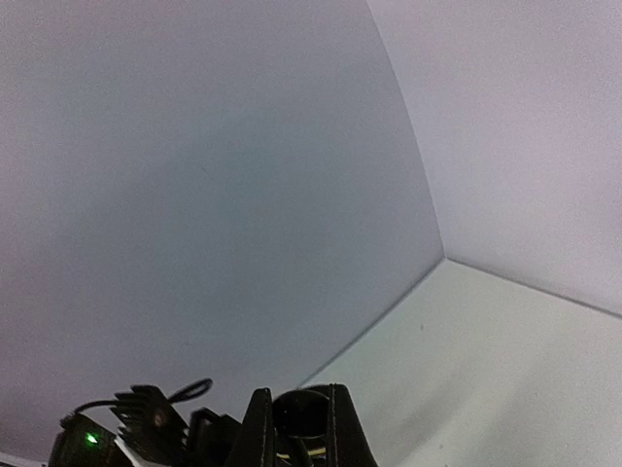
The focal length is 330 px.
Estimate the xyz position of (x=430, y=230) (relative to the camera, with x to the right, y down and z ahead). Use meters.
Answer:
(0.276, -0.009, 0.698)

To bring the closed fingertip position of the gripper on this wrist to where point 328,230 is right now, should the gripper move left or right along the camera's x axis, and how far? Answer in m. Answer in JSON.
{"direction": "right", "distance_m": 0.043}

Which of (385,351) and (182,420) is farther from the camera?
(385,351)

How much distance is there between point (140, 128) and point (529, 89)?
1.822ft

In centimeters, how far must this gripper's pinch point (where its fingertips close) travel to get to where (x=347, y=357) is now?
59.9

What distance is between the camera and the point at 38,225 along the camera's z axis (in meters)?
0.342

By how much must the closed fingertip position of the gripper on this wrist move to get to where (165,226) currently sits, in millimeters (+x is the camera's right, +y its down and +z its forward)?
(-189, -63, 338)

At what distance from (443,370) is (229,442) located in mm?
450

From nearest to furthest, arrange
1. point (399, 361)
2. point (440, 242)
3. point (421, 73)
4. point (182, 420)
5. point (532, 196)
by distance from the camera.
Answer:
point (182, 420) < point (532, 196) < point (421, 73) < point (399, 361) < point (440, 242)

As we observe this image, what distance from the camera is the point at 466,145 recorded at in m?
0.553

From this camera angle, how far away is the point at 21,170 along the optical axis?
31.7cm

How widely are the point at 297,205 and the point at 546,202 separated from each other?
0.429 m

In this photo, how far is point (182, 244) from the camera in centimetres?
44.8

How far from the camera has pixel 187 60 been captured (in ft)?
1.304

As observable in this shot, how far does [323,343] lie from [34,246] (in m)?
0.511

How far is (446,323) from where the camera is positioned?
61.5 centimetres

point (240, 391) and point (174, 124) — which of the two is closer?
point (174, 124)

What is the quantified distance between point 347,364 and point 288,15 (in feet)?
2.112

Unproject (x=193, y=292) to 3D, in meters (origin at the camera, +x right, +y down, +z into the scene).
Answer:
(-0.162, 0.085, 0.469)

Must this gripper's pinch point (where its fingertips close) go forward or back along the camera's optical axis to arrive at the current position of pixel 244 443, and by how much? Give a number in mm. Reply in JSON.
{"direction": "back", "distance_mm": 27}

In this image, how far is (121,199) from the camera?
39.5 cm

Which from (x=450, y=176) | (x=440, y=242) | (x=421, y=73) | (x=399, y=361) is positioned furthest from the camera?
(x=440, y=242)

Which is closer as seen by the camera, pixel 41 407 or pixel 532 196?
pixel 41 407

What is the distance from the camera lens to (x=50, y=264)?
357mm

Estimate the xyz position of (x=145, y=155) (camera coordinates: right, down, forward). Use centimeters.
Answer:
(-20.9, -10.4, 39.9)

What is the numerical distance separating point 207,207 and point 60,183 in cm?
20.9

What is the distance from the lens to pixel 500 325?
547 millimetres
